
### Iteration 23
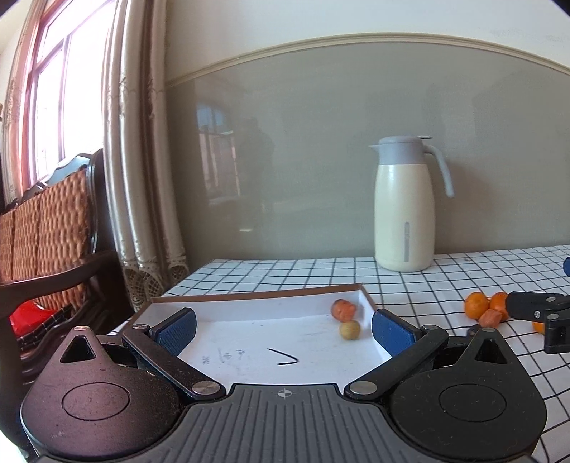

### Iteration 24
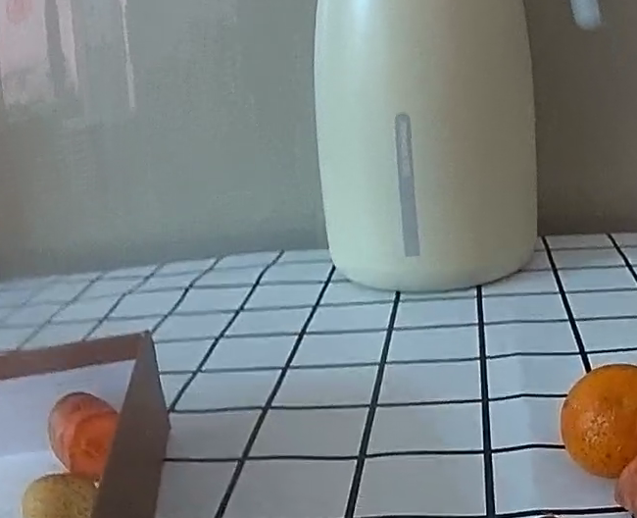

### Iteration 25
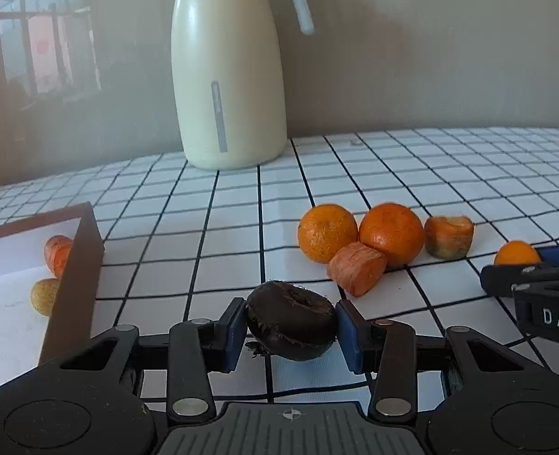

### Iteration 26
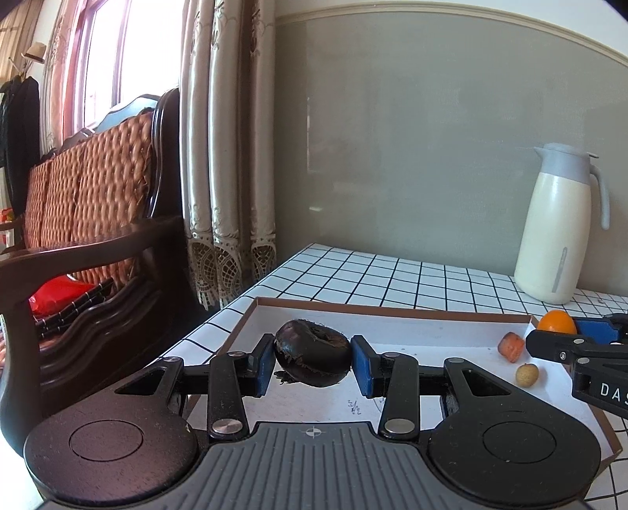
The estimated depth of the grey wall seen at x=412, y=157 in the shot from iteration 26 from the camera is 53.0 cm.
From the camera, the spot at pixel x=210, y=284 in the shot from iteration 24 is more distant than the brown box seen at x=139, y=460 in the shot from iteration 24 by 24.9 cm.
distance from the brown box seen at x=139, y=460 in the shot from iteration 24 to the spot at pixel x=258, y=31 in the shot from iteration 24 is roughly 37.4 cm
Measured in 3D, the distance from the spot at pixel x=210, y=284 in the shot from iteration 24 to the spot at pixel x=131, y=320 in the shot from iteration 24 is 6.4 cm.
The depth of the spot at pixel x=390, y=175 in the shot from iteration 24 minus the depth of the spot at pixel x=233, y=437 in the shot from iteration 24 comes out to 10.5 cm.
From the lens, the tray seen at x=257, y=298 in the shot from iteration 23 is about 38.5 cm away.
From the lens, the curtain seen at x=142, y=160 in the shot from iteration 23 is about 63.6 cm away.
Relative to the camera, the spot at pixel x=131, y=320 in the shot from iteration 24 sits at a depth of 45.5 cm.
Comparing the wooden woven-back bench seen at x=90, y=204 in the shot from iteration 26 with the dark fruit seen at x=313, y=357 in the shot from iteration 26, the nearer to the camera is the dark fruit.
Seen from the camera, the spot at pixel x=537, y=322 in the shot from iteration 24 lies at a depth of 36.7 cm.
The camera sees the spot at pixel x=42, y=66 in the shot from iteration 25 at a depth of 42.2 cm.
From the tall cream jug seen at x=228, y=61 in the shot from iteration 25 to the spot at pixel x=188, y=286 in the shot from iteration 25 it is 24.2 cm.
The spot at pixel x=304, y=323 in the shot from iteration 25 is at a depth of 13.1 cm.
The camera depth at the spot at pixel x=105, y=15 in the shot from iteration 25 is 40.0 cm.
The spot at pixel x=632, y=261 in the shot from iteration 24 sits 43.6 cm from the camera.
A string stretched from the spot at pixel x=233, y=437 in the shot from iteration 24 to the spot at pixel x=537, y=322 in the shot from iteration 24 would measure 16.9 cm.
